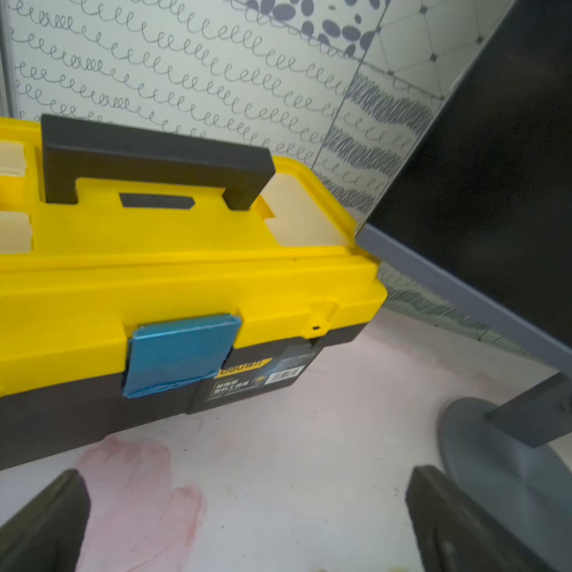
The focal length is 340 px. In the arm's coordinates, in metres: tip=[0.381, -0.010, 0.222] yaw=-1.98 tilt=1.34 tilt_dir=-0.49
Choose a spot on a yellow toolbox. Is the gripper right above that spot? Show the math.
Yellow toolbox: at (55, 282)
Where the gripper would land: below the image
Gap right in the image: about -0.084 m
Gap up in the image: about 0.078 m
Image right, in the arm's axes = (cos(yaw), sin(yaw)) = (cos(-1.98), sin(-1.98)) = (-0.398, -0.917)
Image up, in the arm's axes = (-sin(yaw), cos(yaw)) = (0.917, -0.398)
Move = gap right * image right + gap up * image up = -0.084 * (-0.398, -0.917) + 0.078 * (0.917, -0.398) = (0.105, 0.046) m
Target = tip + move = (0.381, -0.010) + (0.105, 0.046) = (0.486, 0.036) m
Length of the move = sqrt(0.105^2 + 0.046^2) = 0.115 m
Lined up (within 0.02 m)? 0.115 >= 0.02, so no
